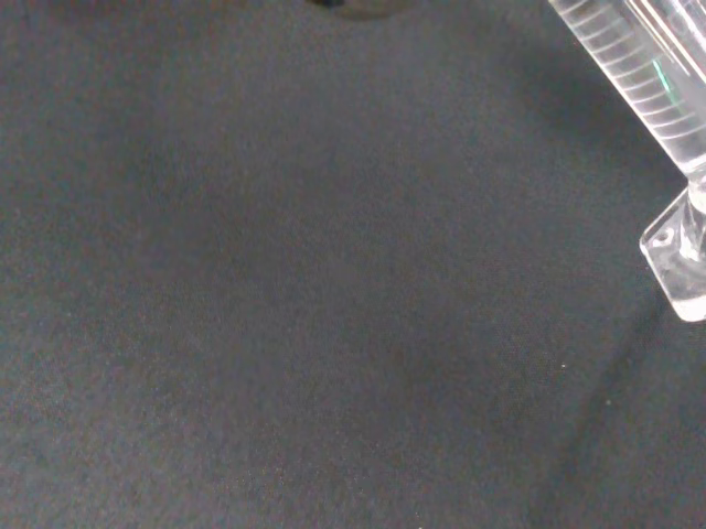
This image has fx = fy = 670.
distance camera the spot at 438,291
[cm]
approximately 22.3 centimeters
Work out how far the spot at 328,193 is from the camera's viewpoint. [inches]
approximately 9.0 inches
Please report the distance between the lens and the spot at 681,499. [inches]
approximately 8.4 inches
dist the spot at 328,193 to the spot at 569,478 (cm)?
approximately 12.0 centimeters
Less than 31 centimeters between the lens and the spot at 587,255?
yes
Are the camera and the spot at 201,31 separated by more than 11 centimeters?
yes
